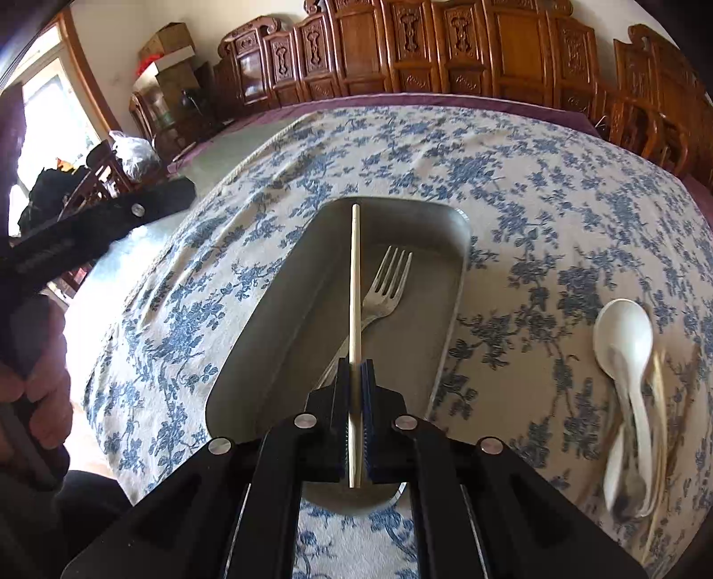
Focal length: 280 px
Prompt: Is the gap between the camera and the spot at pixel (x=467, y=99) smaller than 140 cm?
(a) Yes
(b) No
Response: a

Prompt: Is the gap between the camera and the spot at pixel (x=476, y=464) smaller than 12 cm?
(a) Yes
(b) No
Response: a

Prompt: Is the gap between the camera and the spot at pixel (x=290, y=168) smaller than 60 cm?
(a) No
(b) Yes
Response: b

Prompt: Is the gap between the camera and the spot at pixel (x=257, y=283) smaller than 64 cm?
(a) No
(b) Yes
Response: b

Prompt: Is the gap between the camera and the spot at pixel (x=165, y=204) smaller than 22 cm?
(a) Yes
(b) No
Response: a

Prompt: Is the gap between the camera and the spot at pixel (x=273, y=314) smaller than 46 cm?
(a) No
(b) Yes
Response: b

